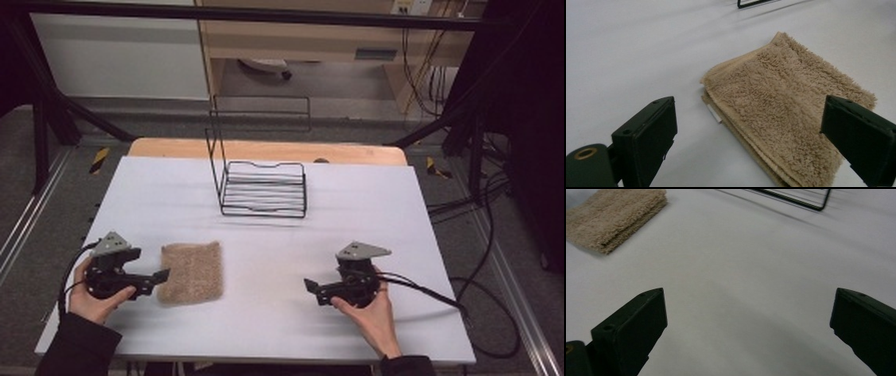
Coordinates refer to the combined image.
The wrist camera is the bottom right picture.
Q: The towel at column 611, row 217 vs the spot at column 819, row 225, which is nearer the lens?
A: spot at column 819, row 225
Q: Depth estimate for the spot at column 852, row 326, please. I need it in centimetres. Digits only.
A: 7.8
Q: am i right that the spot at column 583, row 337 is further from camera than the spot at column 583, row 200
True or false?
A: false
